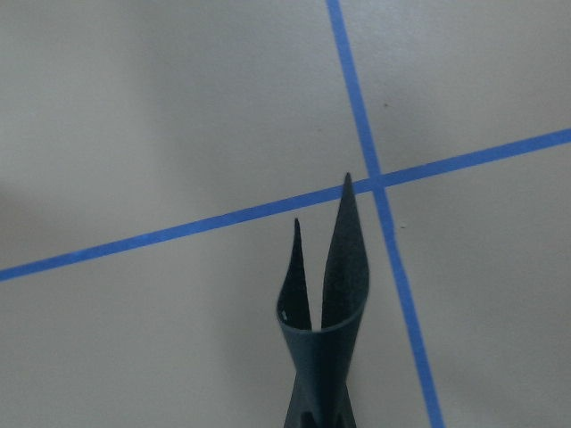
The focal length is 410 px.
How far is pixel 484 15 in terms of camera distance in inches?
12.15

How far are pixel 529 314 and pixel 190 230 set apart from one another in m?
0.271

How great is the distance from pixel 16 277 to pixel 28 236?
0.040 meters

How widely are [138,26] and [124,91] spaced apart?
0.188ft

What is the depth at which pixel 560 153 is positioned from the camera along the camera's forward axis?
0.300 metres

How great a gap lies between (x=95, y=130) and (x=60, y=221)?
0.288ft

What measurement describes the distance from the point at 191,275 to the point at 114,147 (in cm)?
13.1

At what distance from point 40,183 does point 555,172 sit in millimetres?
425

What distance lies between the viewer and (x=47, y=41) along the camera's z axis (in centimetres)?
37.1

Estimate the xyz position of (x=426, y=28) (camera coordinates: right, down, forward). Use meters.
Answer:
(0.108, -0.141, 0.316)

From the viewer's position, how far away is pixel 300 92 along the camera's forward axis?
1.090 ft

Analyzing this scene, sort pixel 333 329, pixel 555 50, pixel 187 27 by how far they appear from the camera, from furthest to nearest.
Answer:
pixel 187 27
pixel 555 50
pixel 333 329

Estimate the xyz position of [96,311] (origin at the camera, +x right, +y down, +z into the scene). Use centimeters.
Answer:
(-16.6, 8.7, 36.1)

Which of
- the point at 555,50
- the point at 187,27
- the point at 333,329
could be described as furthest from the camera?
the point at 187,27

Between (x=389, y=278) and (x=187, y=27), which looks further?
(x=187, y=27)

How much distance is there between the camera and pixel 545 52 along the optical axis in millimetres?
301

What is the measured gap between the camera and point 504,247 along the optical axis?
1.005 ft

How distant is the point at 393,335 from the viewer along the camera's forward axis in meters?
0.320

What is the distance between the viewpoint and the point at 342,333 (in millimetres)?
79

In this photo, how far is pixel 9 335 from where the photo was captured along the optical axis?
37.6 cm

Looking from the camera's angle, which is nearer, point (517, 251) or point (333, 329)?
point (333, 329)

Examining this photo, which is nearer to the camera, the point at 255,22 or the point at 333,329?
the point at 333,329

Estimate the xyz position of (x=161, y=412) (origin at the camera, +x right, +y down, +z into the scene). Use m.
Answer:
(-0.107, 0.171, 0.351)
